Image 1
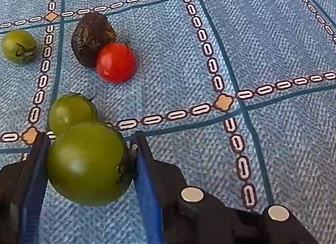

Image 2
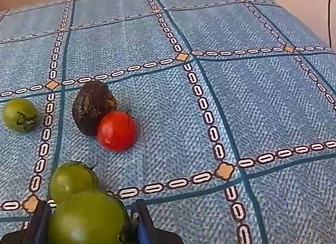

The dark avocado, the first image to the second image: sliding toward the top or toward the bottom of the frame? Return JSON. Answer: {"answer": "toward the bottom"}
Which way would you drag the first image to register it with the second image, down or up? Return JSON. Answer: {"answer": "down"}
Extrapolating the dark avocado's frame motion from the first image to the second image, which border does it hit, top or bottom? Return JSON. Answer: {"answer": "bottom"}
